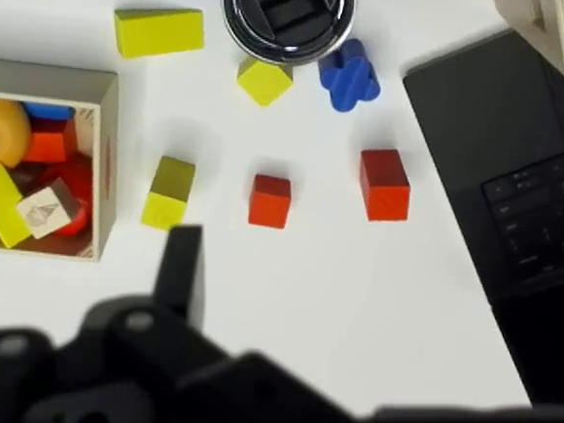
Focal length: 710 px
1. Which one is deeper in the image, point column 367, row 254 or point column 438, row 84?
Of the pair point column 438, row 84 and point column 367, row 254, the one farther out is point column 367, row 254.
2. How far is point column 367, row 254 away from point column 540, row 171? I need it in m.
Point column 540, row 171 lies at a distance from point column 367, row 254 of about 0.154 m.
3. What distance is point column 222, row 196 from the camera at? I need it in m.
The z-distance from the camera to point column 222, row 196 is 0.586 m.
